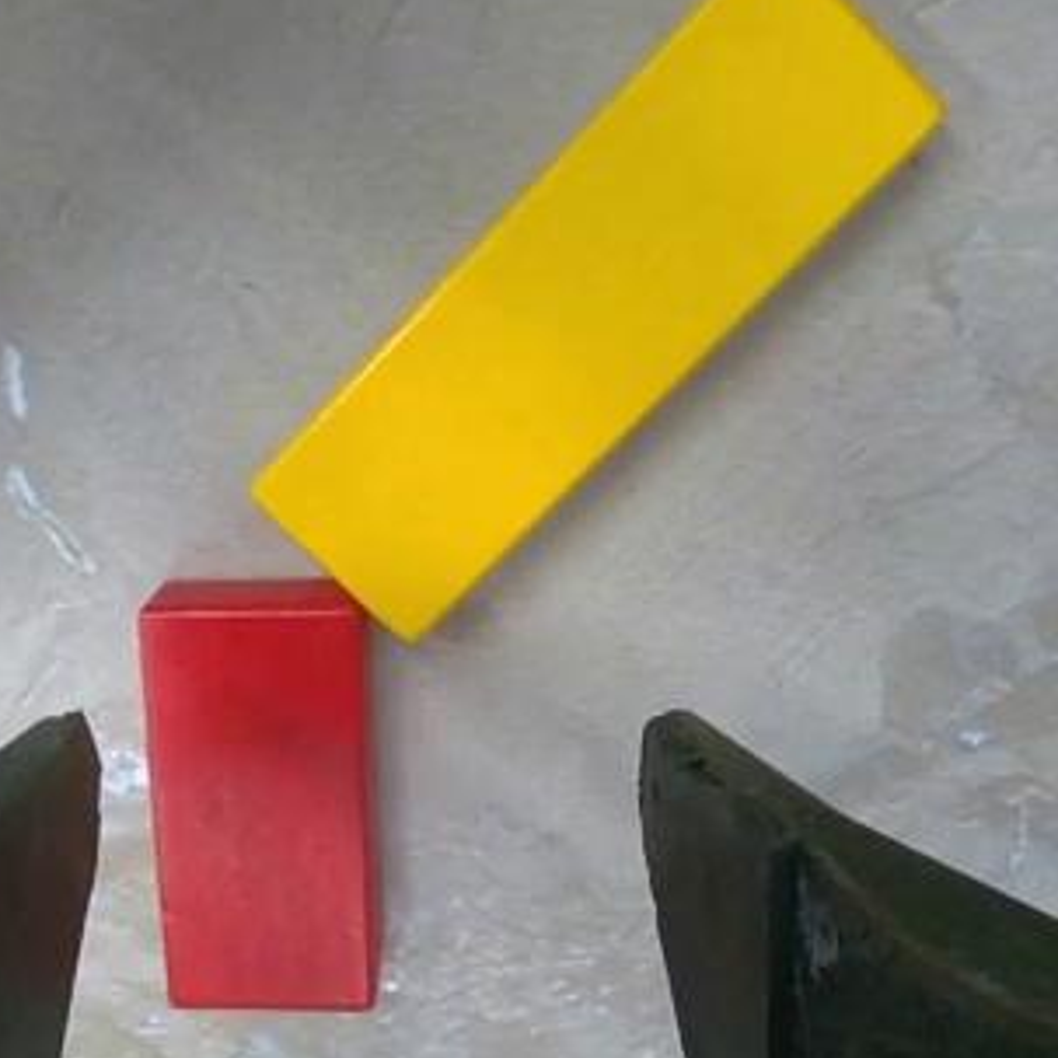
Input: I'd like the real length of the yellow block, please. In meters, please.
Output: 0.086 m
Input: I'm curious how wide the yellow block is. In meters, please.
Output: 0.027 m
